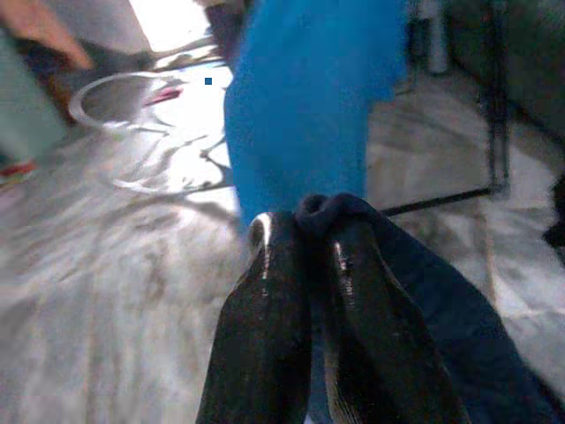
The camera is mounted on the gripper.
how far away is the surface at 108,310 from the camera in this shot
about 97.8 centimeters
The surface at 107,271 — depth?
about 108.5 centimeters
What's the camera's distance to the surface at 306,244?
about 7.9 centimeters
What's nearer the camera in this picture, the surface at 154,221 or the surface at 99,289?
the surface at 99,289
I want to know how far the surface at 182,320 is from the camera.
about 91.0 centimeters
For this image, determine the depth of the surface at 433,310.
about 9.7 centimeters
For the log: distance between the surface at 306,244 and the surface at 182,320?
about 91.3 centimeters
